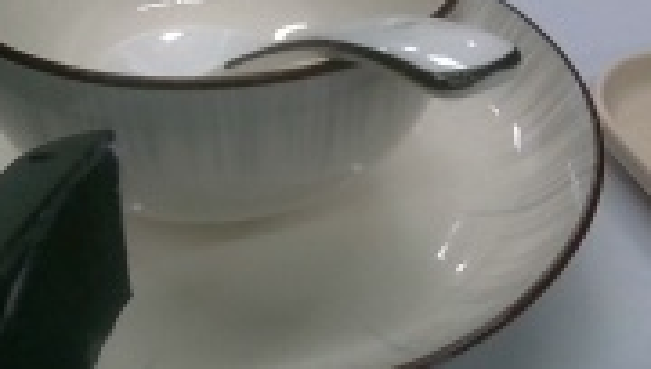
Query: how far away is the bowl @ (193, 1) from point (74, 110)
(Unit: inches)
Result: They're about 3.5 in apart.
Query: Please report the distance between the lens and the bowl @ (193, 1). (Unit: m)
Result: 0.217 m from the camera.
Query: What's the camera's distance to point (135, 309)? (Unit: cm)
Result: Maybe 18.1 cm.
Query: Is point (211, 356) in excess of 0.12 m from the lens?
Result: yes
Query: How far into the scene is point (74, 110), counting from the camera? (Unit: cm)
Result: Point (74, 110) sits about 13.8 cm away.
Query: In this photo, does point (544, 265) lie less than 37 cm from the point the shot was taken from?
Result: yes
